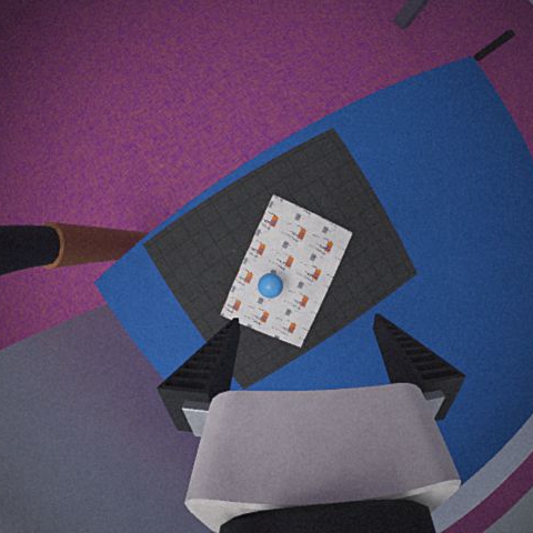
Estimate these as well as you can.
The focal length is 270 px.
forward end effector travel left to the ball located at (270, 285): 20 cm
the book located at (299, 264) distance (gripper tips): 26 cm
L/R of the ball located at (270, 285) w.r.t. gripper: left
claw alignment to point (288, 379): left 2 cm and down 26 cm
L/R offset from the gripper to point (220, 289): left 13 cm
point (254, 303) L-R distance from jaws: left 7 cm
